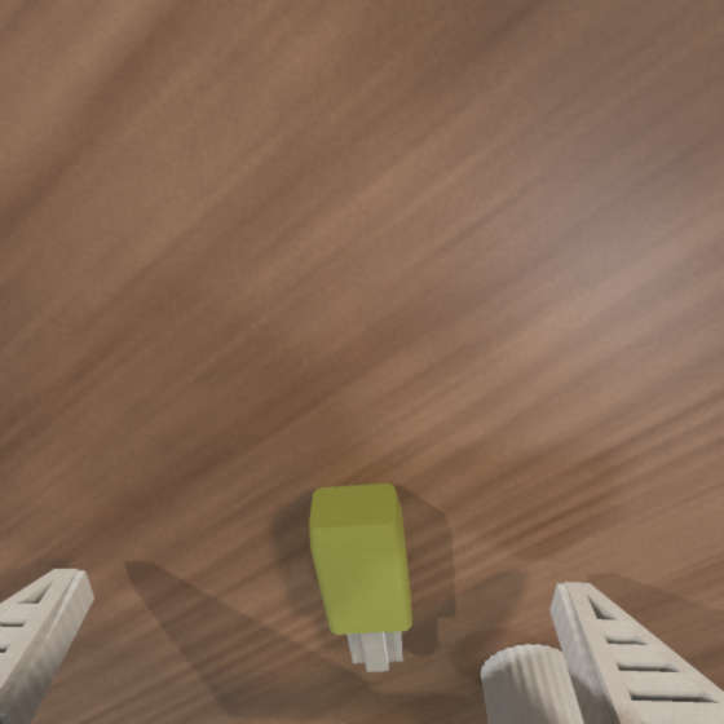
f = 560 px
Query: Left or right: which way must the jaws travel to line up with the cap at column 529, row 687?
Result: Right, I think.
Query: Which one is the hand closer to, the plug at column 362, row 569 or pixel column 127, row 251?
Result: Closer one's the plug at column 362, row 569.
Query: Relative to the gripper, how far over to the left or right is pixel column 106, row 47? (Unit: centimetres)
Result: 2.6 cm left, approximately.
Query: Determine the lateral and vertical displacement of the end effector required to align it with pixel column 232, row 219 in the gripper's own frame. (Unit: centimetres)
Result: Slide 1.2 cm left and 7.6 cm up.
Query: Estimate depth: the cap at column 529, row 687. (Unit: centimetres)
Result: I'd estimate 13.4 cm.
